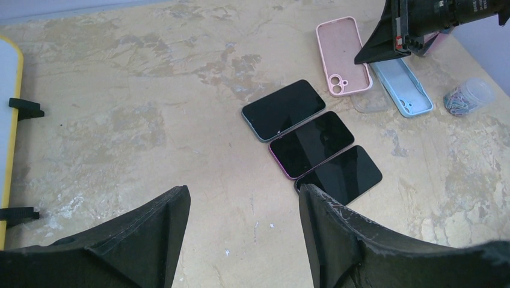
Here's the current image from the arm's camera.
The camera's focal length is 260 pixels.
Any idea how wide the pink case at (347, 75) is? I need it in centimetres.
approximately 6.6 cm

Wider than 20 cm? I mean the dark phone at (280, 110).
no

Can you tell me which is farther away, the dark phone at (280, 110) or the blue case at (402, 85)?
the blue case

